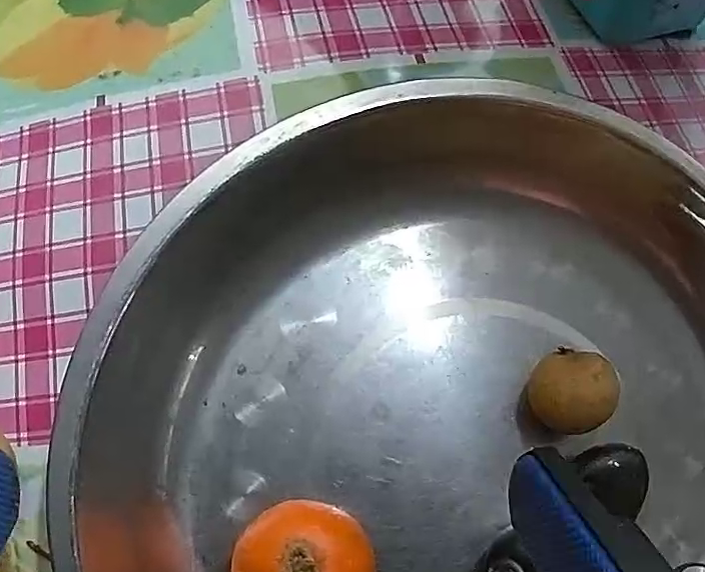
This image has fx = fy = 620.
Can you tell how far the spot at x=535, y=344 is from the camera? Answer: Maybe 19.1 cm.
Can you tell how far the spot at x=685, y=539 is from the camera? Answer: Maybe 17.0 cm.
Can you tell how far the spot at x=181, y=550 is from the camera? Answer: Maybe 16.0 cm.
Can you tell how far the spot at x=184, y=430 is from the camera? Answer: Maybe 17.2 cm.
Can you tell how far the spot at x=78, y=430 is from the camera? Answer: Maybe 14.4 cm.
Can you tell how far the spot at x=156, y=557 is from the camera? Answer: Maybe 15.4 cm.
